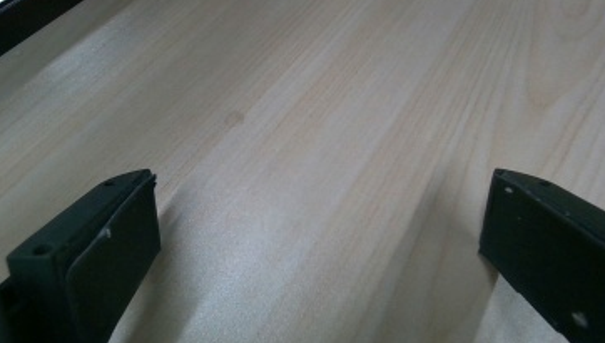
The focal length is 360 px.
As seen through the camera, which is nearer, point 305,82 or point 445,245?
point 445,245

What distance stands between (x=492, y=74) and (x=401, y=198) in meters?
0.062

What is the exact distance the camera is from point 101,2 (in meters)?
0.137

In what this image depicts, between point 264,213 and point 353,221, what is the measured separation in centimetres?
2.5

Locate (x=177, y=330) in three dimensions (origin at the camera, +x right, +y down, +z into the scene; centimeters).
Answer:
(-3.1, 3.9, 8.9)

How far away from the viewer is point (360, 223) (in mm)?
104

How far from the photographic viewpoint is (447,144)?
0.117 meters

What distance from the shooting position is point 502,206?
84 millimetres

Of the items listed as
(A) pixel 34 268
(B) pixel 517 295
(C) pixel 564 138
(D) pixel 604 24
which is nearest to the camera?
(A) pixel 34 268

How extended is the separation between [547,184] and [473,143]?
0.040 meters

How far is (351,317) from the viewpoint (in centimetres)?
9.3

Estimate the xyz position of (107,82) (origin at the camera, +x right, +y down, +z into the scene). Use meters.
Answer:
(-0.067, -0.030, 0.120)

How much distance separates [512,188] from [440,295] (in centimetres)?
3.4

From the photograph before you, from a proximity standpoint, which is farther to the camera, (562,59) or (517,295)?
(562,59)

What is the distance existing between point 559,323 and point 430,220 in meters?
0.038

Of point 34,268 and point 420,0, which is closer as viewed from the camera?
point 34,268

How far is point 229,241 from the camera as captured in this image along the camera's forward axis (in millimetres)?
99

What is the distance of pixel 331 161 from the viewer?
112 millimetres

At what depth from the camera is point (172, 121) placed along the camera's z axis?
0.115m

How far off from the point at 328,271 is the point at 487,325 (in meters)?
0.041

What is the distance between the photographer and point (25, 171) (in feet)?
0.342

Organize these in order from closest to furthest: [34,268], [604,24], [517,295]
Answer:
[34,268] → [517,295] → [604,24]

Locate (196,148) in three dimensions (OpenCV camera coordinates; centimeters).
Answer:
(-3.3, -0.7, 11.1)
